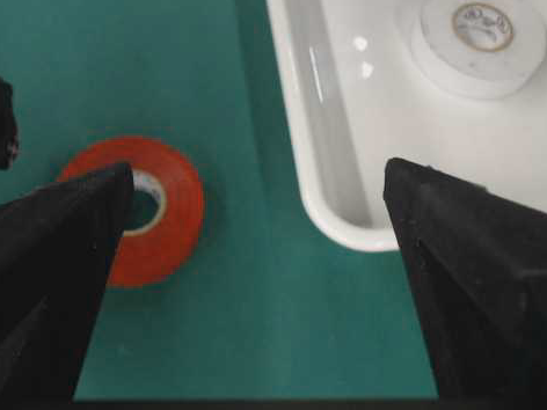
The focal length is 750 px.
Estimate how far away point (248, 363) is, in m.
0.354
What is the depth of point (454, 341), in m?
0.121
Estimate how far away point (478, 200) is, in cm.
12.0
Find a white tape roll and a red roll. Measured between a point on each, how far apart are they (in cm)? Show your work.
White tape roll: pixel (479, 39), depth ≈ 43.7 cm
Red roll: pixel (152, 251), depth ≈ 35.8 cm
Offset across the image ≈ 21.1 cm
Depth offset = 43.7 - 35.8 = 7.9 cm
Straight-line distance = √(offset across the image² + depth offset²) = √(21.1² + 7.9²) = 22.5 cm
